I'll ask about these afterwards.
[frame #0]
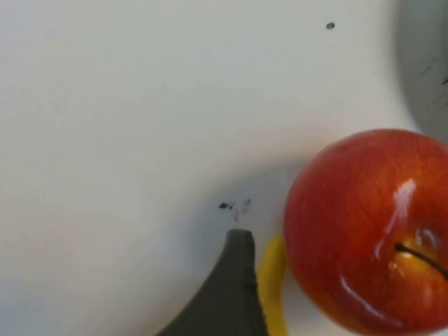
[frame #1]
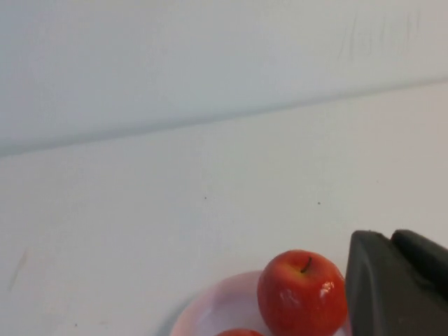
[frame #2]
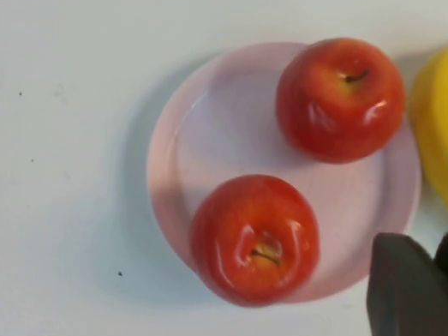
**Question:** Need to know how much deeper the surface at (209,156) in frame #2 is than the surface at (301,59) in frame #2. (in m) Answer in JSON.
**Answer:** {"result_m": 0.06}

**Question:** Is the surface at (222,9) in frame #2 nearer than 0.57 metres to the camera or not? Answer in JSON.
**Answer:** {"result": true}

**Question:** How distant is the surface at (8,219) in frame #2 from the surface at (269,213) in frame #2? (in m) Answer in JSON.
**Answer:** {"result_m": 0.20}

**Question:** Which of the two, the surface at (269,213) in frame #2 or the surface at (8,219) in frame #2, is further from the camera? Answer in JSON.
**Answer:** {"result": "surface at (8,219) in frame #2"}

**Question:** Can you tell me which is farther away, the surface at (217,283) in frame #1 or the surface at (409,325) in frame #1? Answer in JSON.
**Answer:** {"result": "surface at (217,283) in frame #1"}

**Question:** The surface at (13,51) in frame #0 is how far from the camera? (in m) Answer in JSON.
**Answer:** {"result_m": 0.23}

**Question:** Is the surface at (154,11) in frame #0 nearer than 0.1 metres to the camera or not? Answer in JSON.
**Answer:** {"result": false}

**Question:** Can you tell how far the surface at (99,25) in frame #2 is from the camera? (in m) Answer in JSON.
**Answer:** {"result_m": 0.41}

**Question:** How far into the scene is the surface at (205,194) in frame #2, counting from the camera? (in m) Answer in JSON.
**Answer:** {"result_m": 0.37}

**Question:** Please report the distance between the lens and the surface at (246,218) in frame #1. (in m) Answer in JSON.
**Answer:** {"result_m": 0.57}

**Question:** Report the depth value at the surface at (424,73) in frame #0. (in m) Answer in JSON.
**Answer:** {"result_m": 0.21}

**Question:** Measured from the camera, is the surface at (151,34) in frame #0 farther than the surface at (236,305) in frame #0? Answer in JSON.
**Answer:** {"result": true}

